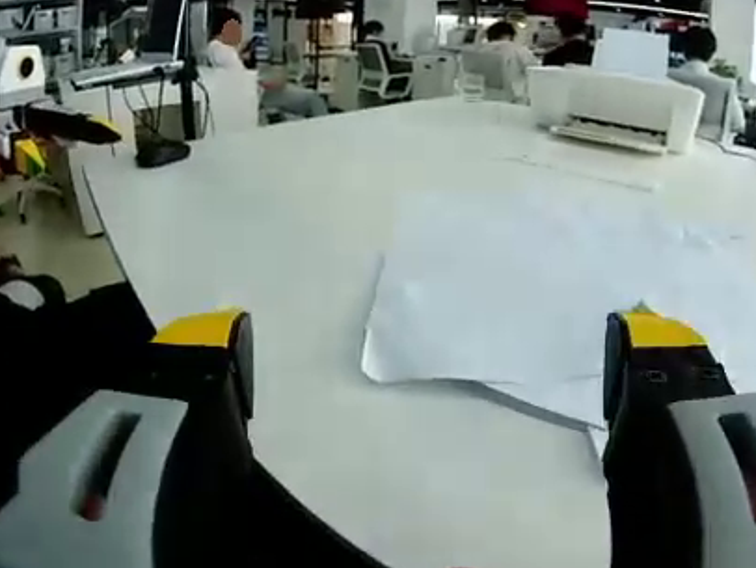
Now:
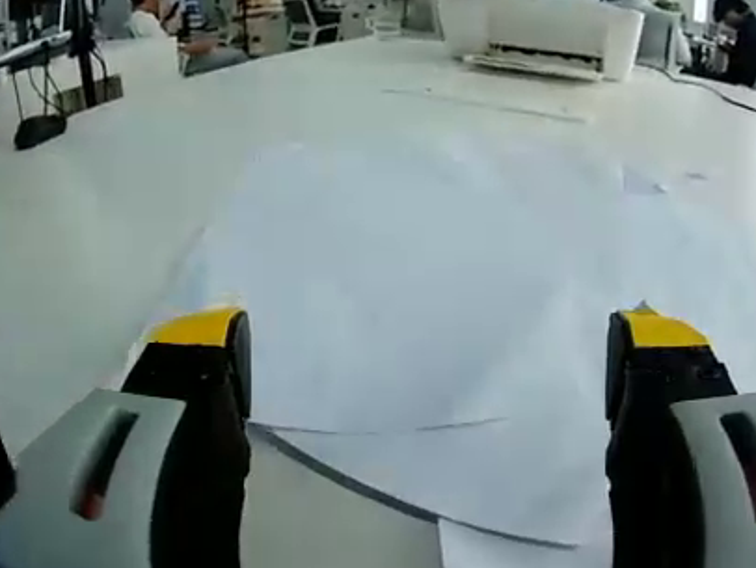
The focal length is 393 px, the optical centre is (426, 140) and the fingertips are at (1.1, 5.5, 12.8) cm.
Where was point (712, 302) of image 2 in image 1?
[747, 338]
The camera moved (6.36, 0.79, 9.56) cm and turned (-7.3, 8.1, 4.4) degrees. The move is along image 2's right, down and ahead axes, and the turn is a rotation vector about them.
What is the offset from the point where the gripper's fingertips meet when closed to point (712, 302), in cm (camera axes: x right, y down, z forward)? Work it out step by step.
In image 1: (747, 338)
Lens distortion: too large to triangulate
Depth by eye ≈ 16.1 cm
Right of the camera ≈ 15.8 cm
Down from the camera ≈ 9.0 cm
Offset = (right, down, depth) - fingertips = (15.8, 9.0, 16.1) - (1.1, 5.5, 12.8) = (14.7, 3.5, 3.3) cm
Between the fingers? no
